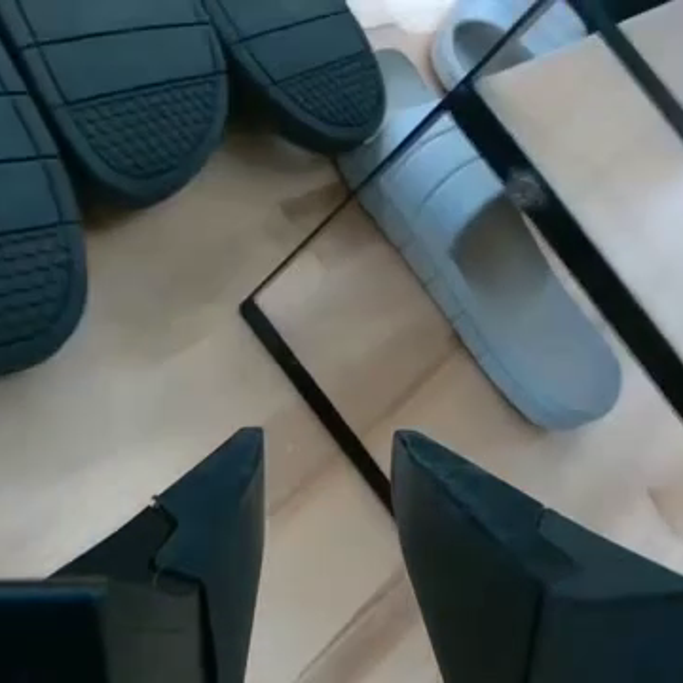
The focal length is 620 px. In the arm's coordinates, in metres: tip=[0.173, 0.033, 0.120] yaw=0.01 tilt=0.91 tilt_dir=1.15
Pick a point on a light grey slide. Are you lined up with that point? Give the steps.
Light grey slide: pixel (448, 219)
Spot straight below the gripper: (129, 547)
Gap right in the image ≈ 0.143 m
Gap up in the image ≈ 0.169 m
Image right, in the arm's axes = (cos(yaw), sin(yaw)) = (cos(0.01), sin(0.01)) = (1.000, 0.010)
Image up, in the arm's axes = (-sin(yaw), cos(yaw)) = (-0.010, 1.000)
Move = gap right × image right + gap up × image up = 0.143 × (1.000, 0.010) + 0.169 × (-0.010, 1.000) = (0.141, 0.170) m
Target = tip + move = (0.173, 0.033) + (0.141, 0.170) = (0.314, 0.203) m
Distance to move = √(0.141² + 0.170²) = 0.221 m
Lined up (within 0.02 m)? 0.221 ≥ 0.02, so no
